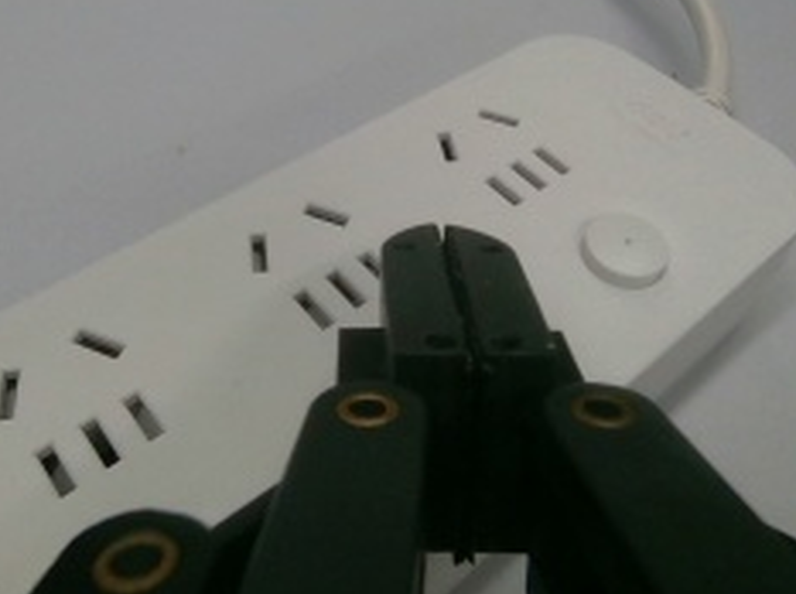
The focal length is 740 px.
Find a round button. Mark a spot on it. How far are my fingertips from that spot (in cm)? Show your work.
Where the fingertips would meet: at (429, 302), depth ≈ 11.4 cm
Round button: at (623, 244), depth ≈ 12.2 cm
Ahead = object depth − fingertip depth = 12.2 − 11.4 = 0.8 cm
Right of the fingertips ≈ 3.3 cm
Down from the fingertips ≈ -0.9 cm
Total distance = √(ahead² + right² + down²) = √(0.8² + 3.3² + (-0.9)²) = 3.5 cm
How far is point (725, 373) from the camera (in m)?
0.146
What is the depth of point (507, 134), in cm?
13.9
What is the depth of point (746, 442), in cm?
13.7
